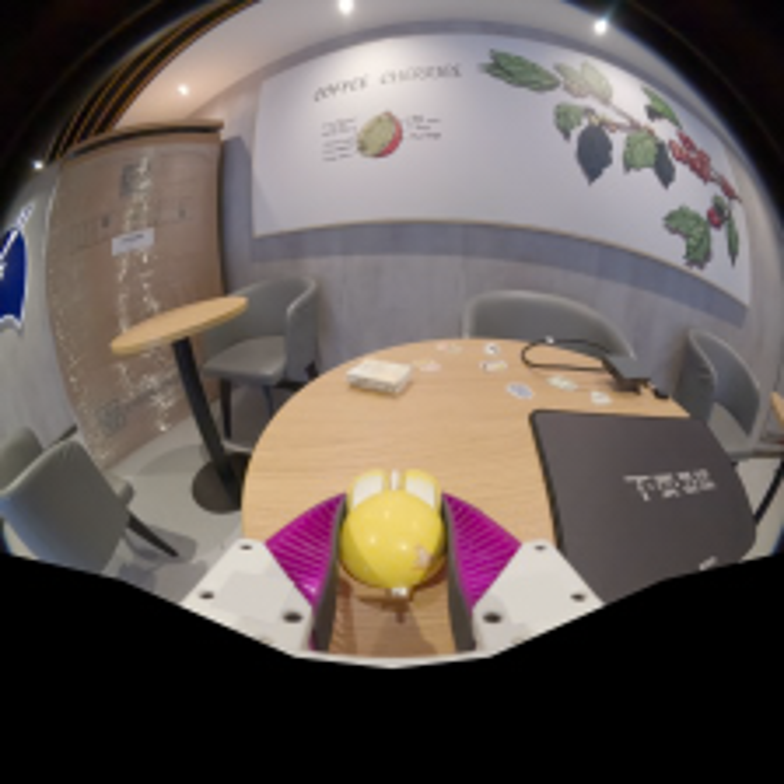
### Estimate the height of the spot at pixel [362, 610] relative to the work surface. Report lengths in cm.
Approx. 0.0 cm

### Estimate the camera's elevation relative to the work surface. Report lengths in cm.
Approx. 17.2 cm

